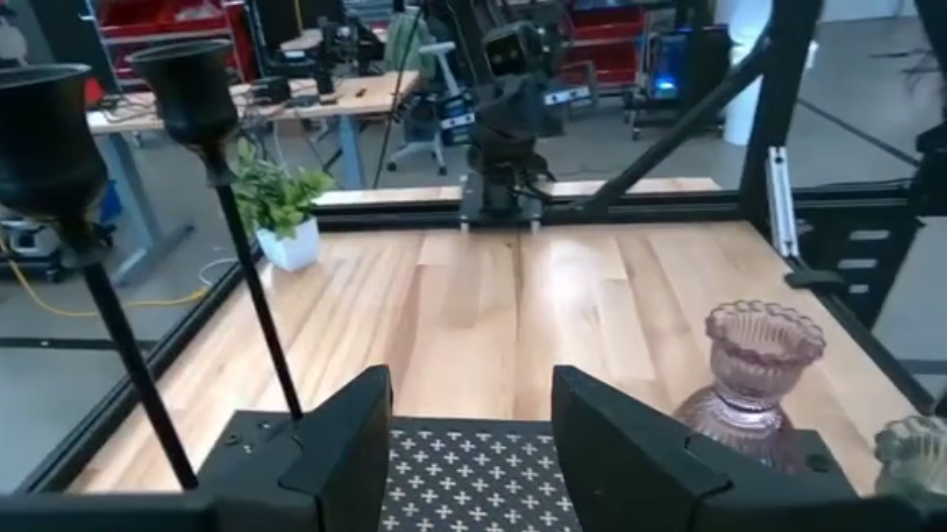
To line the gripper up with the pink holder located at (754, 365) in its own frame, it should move 11 cm right and 3 cm down.
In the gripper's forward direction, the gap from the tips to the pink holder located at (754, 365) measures 8 cm.
